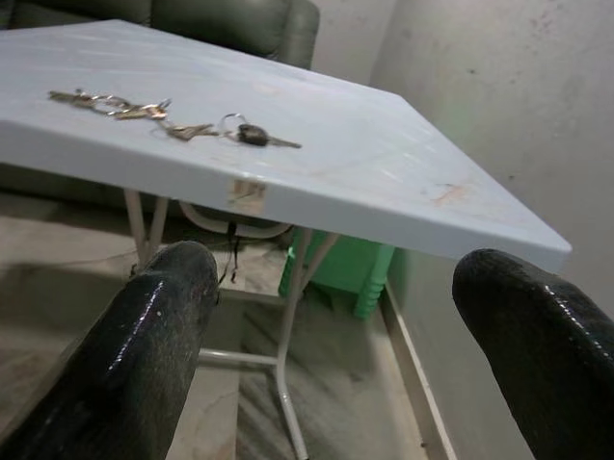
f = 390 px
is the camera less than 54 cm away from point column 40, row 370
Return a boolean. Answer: False
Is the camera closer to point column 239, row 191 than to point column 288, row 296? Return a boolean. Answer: True
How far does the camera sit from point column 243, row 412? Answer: ~94.1 cm.
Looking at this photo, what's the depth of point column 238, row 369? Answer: ~104.0 cm.
